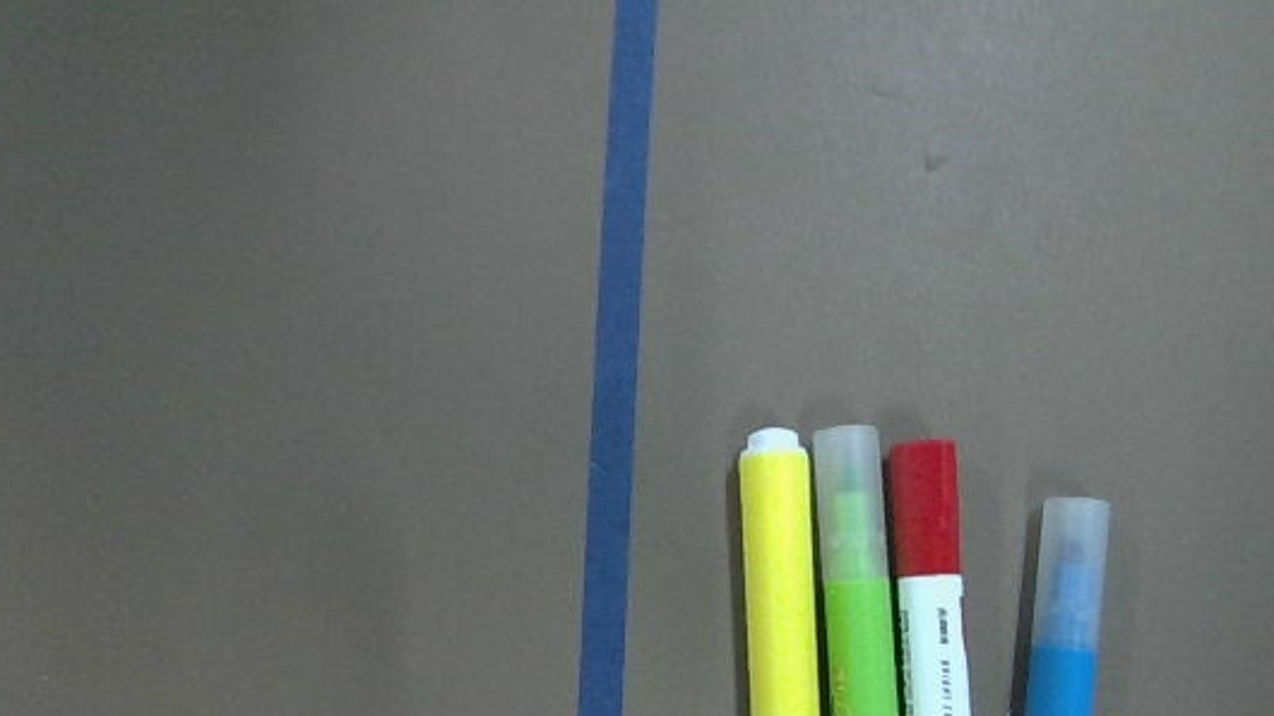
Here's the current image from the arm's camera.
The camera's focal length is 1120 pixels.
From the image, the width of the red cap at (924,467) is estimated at 1.5 centimetres.
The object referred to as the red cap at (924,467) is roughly 3.1 centimetres long.
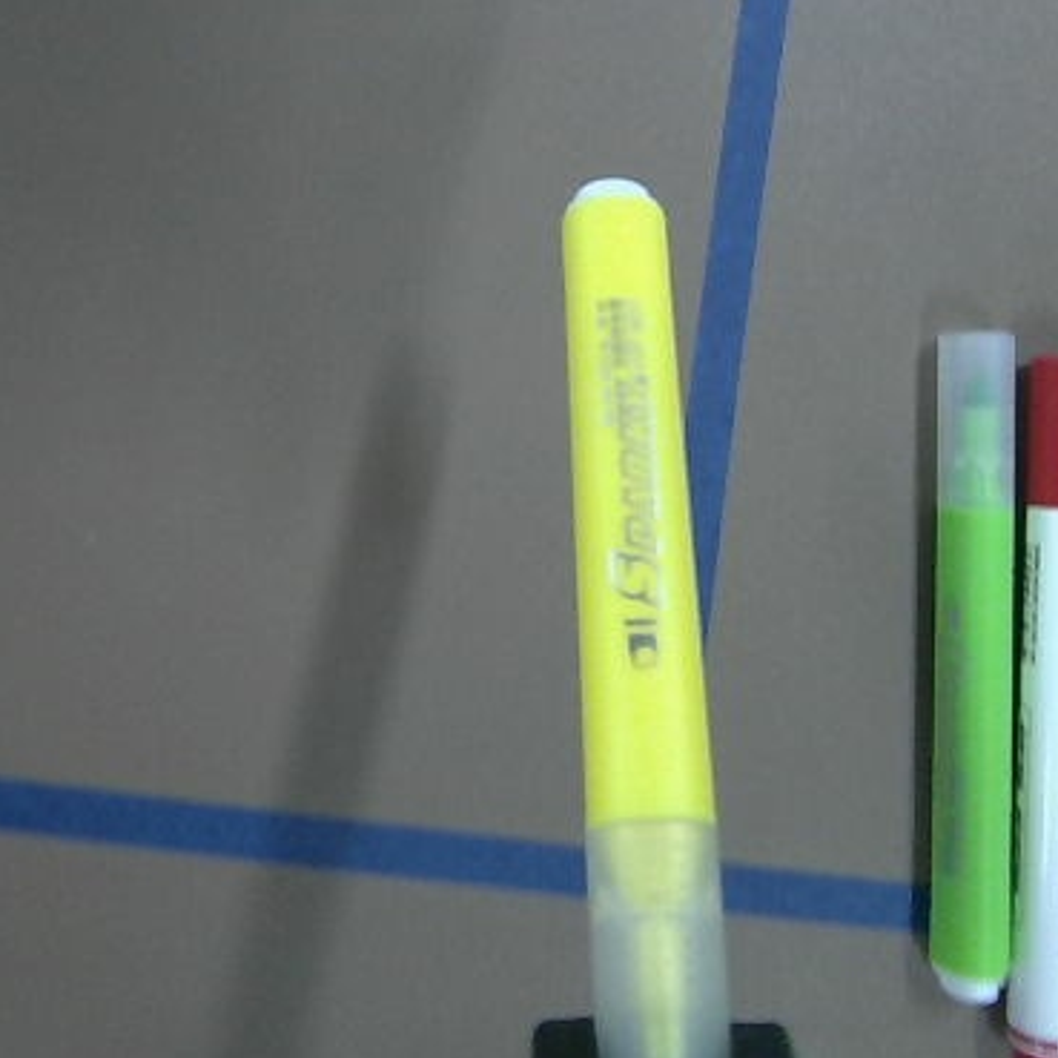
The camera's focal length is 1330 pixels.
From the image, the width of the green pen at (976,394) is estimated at 1.5 centimetres.
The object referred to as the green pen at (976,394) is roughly 13.5 centimetres long.
